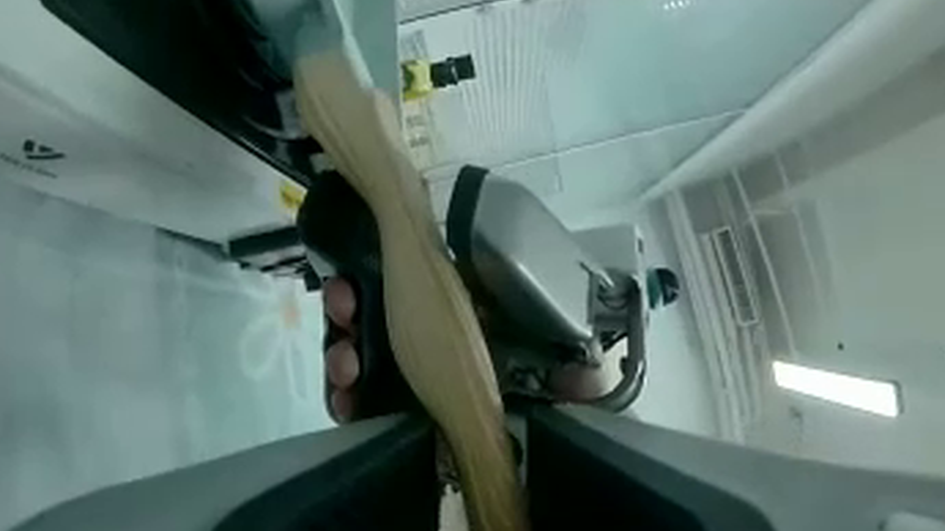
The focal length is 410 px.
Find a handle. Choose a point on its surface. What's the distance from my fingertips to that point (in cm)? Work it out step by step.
Where the fingertips would meet: at (516, 401), depth ≈ 11.0 cm
Handle: at (436, 338), depth ≈ 9.6 cm
Ahead = object depth − fingertip depth = 9.6 − 11.0 = -1.4 cm
Right of the fingertips ≈ -2.0 cm
Down from the fingertips ≈ -2.3 cm
Total distance = √(ahead² + right² + down²) = √((-1.4)² + (-2.0)² + (-2.3)²) = 3.4 cm
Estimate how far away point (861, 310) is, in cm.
222.4
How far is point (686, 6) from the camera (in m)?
0.916
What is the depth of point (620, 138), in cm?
187.8
